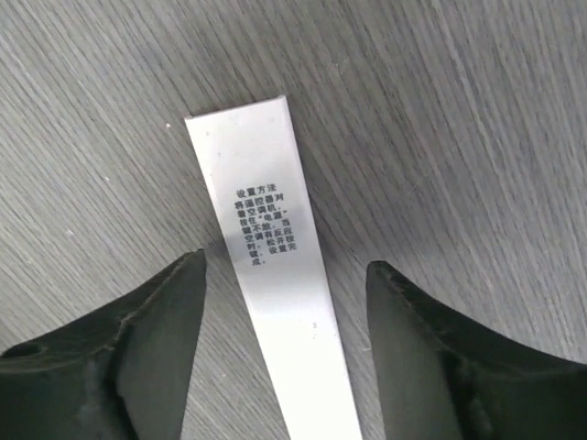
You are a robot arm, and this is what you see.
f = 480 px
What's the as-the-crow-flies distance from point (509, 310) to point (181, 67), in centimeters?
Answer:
Straight line: 14cm.
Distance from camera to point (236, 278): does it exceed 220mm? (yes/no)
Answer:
No.
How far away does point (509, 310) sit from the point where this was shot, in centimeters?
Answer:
The depth is 17cm.
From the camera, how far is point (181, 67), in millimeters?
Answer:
Its depth is about 129mm.
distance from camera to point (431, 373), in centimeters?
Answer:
It's 8cm away.
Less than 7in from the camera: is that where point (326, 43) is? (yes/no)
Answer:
Yes.
